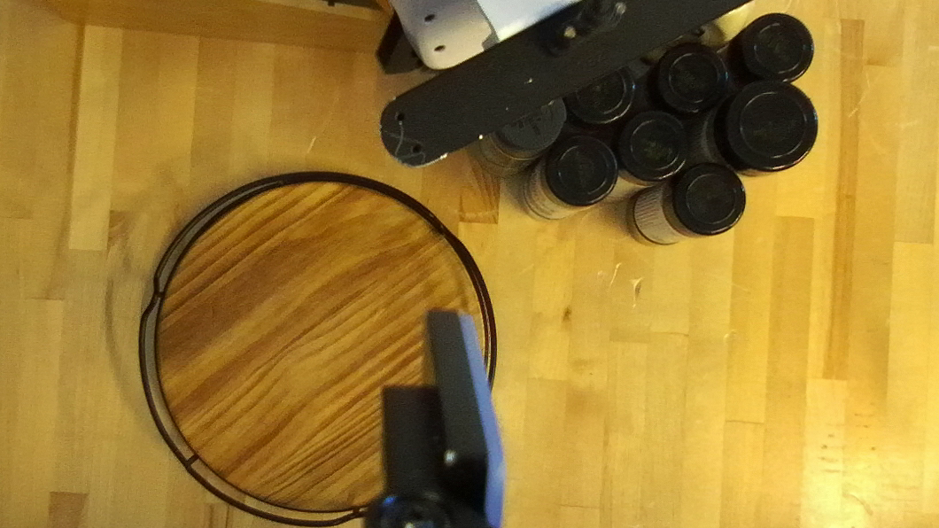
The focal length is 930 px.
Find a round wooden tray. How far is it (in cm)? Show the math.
Pixel: (304, 275)
Edges: (184, 465), (424, 207)
Size in the image = √((424 − 184)² + (465 − 207)²) = 352 px
Actual size ≈ 24.5 cm
Distance from the camera = focal length × actual size ÷ size in the image = 930 × 24.5 ÷ 352 = 64.7 cm
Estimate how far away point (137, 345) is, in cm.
67.4
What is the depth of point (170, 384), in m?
0.649
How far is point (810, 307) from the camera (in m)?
0.666
